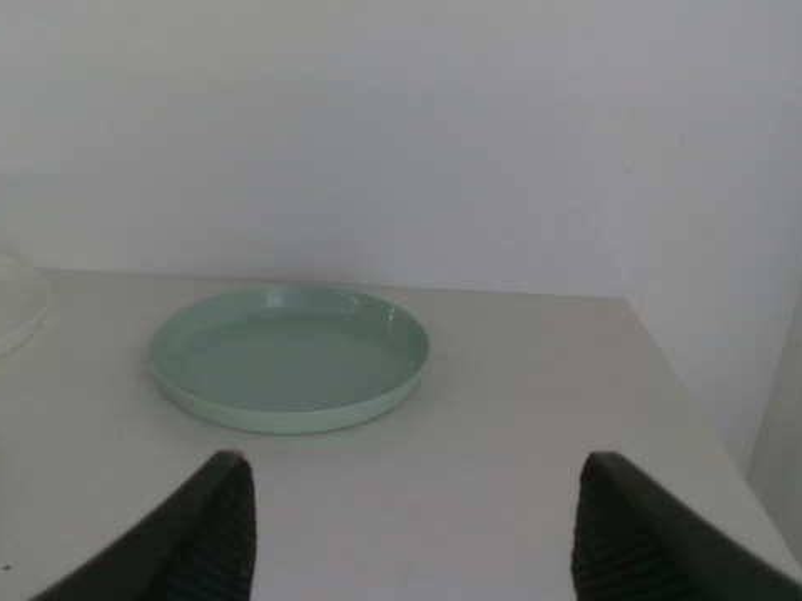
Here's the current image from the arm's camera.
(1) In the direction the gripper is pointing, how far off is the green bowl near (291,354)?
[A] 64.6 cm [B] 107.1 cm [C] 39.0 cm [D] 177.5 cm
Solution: C
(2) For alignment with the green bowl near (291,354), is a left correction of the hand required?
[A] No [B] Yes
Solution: B
